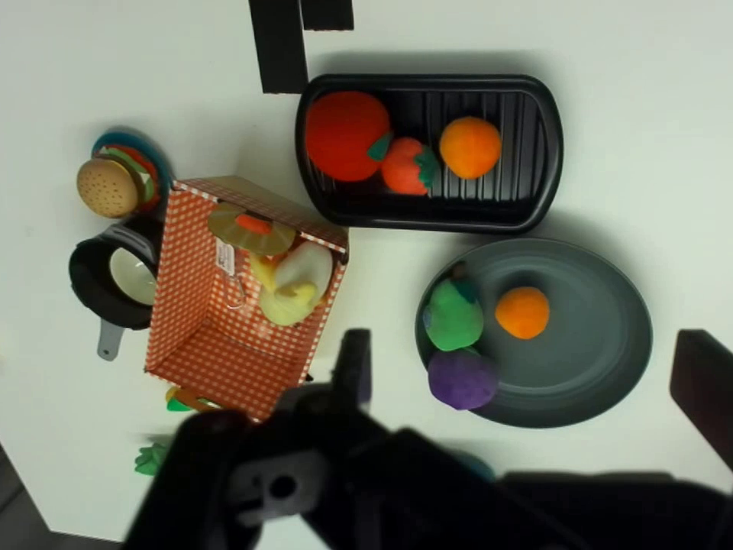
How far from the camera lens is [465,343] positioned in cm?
60.3

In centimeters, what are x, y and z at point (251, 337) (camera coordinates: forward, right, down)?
(74.1, -14.8, 8.1)

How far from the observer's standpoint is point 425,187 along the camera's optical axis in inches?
21.39

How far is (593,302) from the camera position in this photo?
599 mm

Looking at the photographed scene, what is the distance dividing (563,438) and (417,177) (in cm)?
41.6

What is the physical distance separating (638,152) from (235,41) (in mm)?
403

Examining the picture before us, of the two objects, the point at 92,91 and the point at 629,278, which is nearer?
the point at 629,278

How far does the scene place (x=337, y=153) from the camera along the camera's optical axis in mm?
514

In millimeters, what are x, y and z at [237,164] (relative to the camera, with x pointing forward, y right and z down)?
(627, -140, -121)

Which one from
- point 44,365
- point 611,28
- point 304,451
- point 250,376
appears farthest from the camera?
point 44,365

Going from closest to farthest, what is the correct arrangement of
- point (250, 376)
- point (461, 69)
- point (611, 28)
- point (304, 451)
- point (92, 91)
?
1. point (304, 451)
2. point (611, 28)
3. point (461, 69)
4. point (92, 91)
5. point (250, 376)

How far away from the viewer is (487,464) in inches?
30.58

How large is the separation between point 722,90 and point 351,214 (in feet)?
1.191

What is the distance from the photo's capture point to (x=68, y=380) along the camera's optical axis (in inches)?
35.43

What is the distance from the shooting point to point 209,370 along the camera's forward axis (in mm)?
704

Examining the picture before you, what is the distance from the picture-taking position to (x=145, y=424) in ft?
2.996

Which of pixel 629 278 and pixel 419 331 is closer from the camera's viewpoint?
pixel 629 278

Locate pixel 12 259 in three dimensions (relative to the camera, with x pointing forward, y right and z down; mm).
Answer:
(791, -471, -21)

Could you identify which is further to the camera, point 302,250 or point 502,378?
point 502,378

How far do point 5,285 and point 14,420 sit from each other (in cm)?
29.9

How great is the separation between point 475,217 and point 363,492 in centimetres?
49.1

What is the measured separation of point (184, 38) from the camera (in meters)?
0.569

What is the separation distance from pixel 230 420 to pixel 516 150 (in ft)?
1.579
